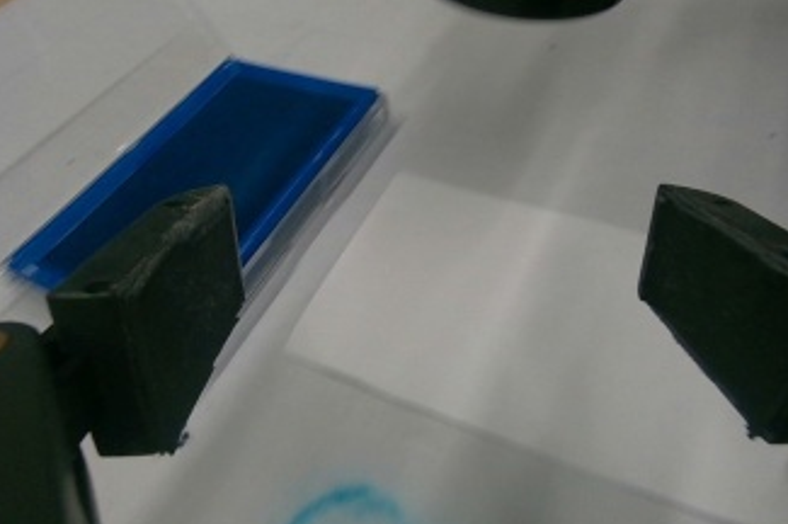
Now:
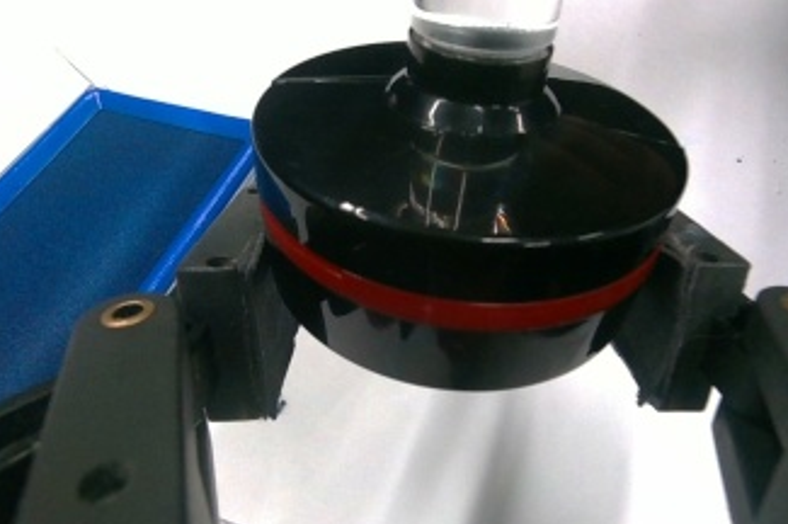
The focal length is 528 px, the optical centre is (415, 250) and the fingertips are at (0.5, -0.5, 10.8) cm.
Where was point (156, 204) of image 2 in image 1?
[283, 144]
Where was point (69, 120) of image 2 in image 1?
[211, 83]
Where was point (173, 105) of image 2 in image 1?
[295, 75]
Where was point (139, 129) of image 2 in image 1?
[266, 92]
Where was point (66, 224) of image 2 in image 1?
[212, 156]
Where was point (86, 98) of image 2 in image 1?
[224, 67]
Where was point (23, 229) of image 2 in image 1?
[178, 159]
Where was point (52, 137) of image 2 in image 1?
[198, 94]
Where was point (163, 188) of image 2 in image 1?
[288, 132]
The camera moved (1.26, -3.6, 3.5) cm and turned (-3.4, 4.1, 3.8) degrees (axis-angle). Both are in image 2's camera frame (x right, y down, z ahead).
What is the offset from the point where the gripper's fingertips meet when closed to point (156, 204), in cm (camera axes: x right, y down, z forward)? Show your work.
Same point in image 1: (283, 144)
Lens distortion: small
With the camera's turn undone = (283, 144) rotated by (3.4, -4.1, -3.8) degrees = (232, 119)
Shift in y = 119 - 204 = -85 px
Pixels from centre = 119 - 250 = -131 px
Depth = (focal length × move down - pixels from centre × move ahead) / shift = (528 × (-3.6) - (-131) × 3.5) / (-85) = (-1900.8 - (-458.5)) / (-85) = -1442.3 / (-85) = 17.0 cm
Right of the camera = (x - centre x) × depth / focal length = (156 - 415) × 17.0 / 528 = -8.3 cm
Down from the camera = (y - centre y) × depth / focal length = (204 - 250) × 17.0 / 528 = -1.5 cm
From the fingertips = (right, down, depth) - fingertips = (-8.3, -1.5, 17.0) - (0.5, -0.5, 10.8) = (-8.8, -1.0, 6.2) cm
If I closed now, would that point be between the fingertips? no
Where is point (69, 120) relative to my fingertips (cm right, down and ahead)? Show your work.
Same point in image 1: (211, 83)
Lens distortion: small
With the camera's turn undone = (211, 83) rotated by (3.4, -4.1, -3.8) degrees = (149, 58)
Shift in x = 149 - 69 = 80 px
Pixels from centre = 149 - 415 = -266 px
Depth = (focal length × move right - pixels from centre × move ahead) / shift = (528 × 1.26 - (-266) × 3.5) / 80 = (665.28 - (-931)) / 80 = 1596.28 / 80 = 20.0 cm
Right of the camera ≈ -13.3 cm
Down from the camera ≈ -5.0 cm
From the fingertips = (right, down, depth) - fingertips = (-13.3, -5.0, 20.0) - (0.5, -0.5, 10.8) = (-13.8, -4.5, 9.2) cm
If I closed now, would that point be between the fingertips? no
